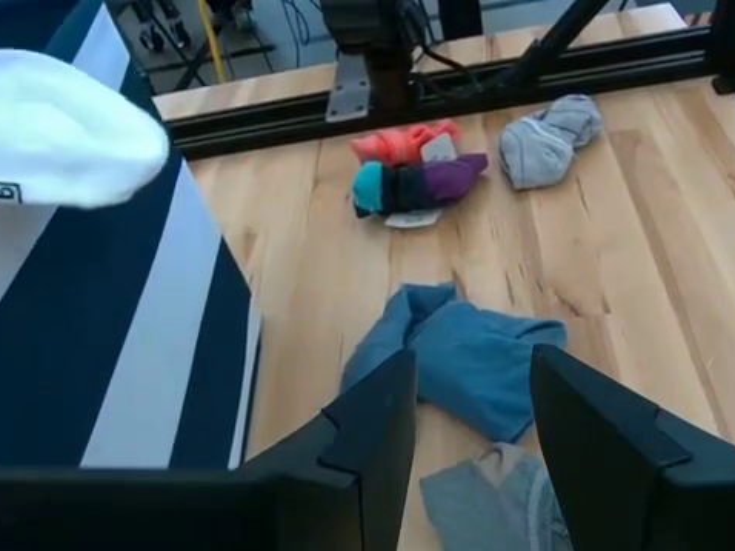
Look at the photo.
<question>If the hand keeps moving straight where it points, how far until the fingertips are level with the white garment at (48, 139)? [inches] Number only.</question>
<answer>3.0</answer>
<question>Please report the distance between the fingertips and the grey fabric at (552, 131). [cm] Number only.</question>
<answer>44.6</answer>
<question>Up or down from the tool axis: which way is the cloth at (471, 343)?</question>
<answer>down</answer>
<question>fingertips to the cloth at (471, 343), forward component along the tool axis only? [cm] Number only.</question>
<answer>21.2</answer>
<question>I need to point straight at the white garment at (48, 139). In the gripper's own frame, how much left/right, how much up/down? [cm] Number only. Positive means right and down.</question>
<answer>-14.1, -4.4</answer>
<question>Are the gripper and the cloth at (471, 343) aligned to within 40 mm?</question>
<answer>No</answer>
